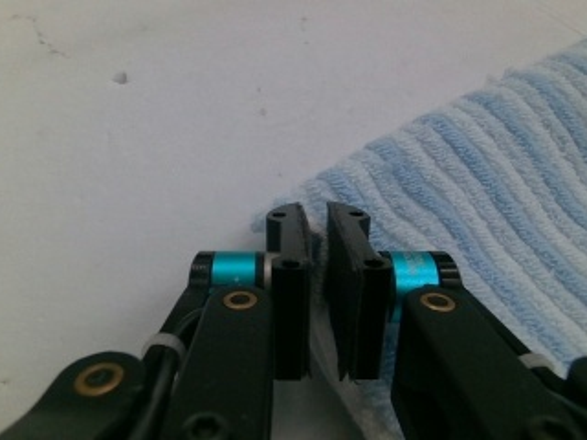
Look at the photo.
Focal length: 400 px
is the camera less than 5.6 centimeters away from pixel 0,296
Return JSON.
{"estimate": false}
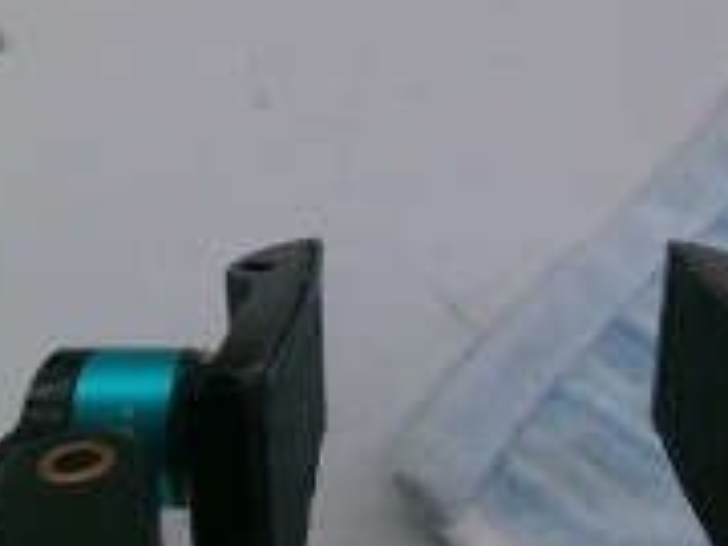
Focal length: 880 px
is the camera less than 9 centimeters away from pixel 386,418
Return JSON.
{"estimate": false}
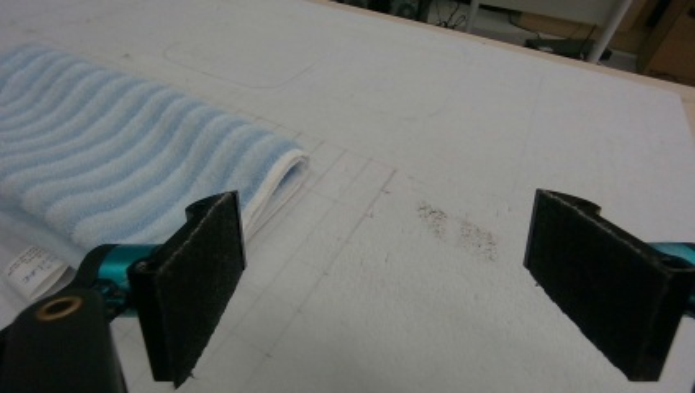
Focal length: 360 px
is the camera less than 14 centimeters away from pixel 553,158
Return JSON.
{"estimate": false}
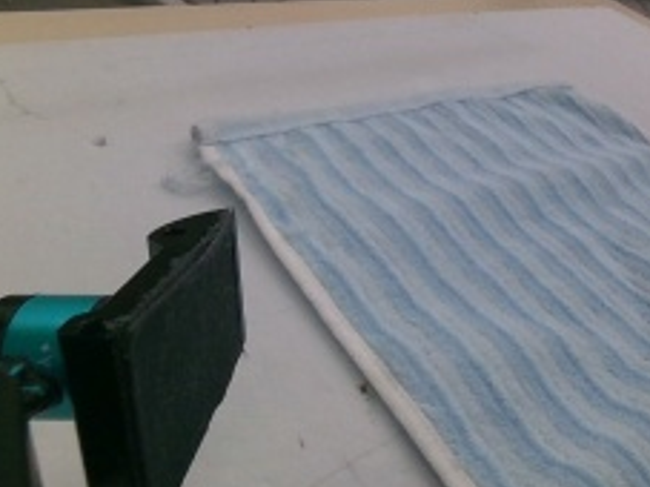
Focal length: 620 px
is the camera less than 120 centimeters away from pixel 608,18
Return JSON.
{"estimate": true}
